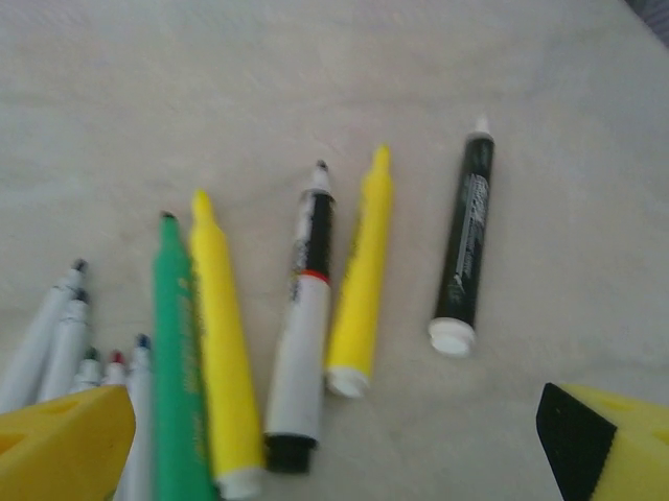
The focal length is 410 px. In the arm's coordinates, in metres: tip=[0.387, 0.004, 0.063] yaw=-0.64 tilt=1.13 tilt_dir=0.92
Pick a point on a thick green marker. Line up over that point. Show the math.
Thick green marker: at (182, 469)
Where the gripper would land: (332, 454)
Offset right in the picture ≈ -0.042 m
Offset up in the picture ≈ -0.007 m
Picture right, in the arm's axes = (cos(yaw), sin(yaw)) = (cos(-0.64), sin(-0.64)) = (0.802, -0.597)
Picture up, in the arm's axes = (-sin(yaw), cos(yaw)) = (0.597, 0.802)
Move = offset right × picture right + offset up × picture up = -0.042 × (0.802, -0.597) + (-0.007) × (0.597, 0.802) = (-0.038, 0.019) m
Goal = tip + move = (0.387, 0.004) + (-0.038, 0.019) = (0.349, 0.023) m
Length of the move = √((-0.038)² + 0.019²) = 0.042 m
Lined up already (within 0.02 m)? 0.042 ≥ 0.02, so no
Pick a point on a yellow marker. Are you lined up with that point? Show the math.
Yellow marker: at (353, 331)
Where the gripper would land: (332, 454)
Offset right in the picture ≈ 0.007 m
Offset up in the picture ≈ 0.036 m
Picture right, in the arm's axes = (cos(yaw), sin(yaw)) = (cos(-0.64), sin(-0.64)) = (0.802, -0.597)
Picture up, in the arm's axes = (-sin(yaw), cos(yaw)) = (0.597, 0.802)
Move = offset right × picture right + offset up × picture up = 0.007 × (0.802, -0.597) + 0.036 × (0.597, 0.802) = (0.027, 0.025) m
Goal = tip + move = (0.387, 0.004) + (0.027, 0.025) = (0.414, 0.029) m
Length of the move = √(0.027² + 0.025²) = 0.037 m
Lined up (within 0.02 m)? 0.037 ≥ 0.02, so no
